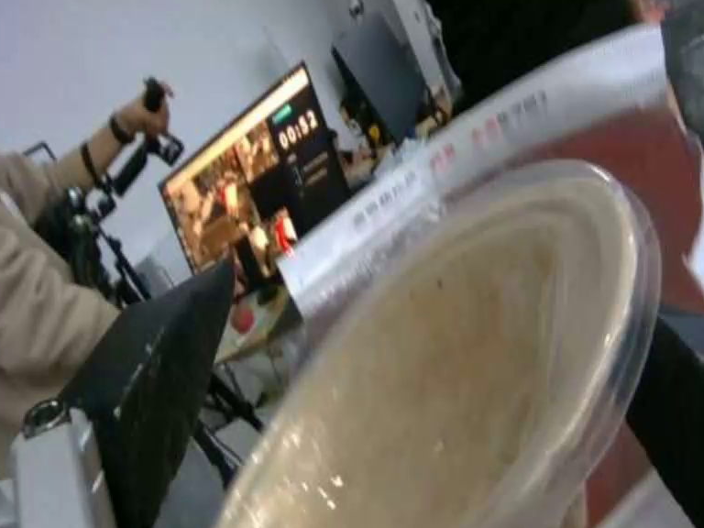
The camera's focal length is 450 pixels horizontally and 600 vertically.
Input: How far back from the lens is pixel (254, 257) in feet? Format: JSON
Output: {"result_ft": 4.4}
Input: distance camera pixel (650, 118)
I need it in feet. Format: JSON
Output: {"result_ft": 0.7}
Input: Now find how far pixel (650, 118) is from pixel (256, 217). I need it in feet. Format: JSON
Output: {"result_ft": 3.8}
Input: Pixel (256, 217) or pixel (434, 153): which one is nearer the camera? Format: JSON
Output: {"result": "pixel (434, 153)"}
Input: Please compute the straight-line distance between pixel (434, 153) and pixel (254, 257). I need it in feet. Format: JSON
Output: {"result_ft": 3.5}
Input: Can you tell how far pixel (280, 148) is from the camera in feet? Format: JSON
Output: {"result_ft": 4.0}
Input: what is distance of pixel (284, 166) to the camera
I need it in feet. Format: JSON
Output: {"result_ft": 4.0}
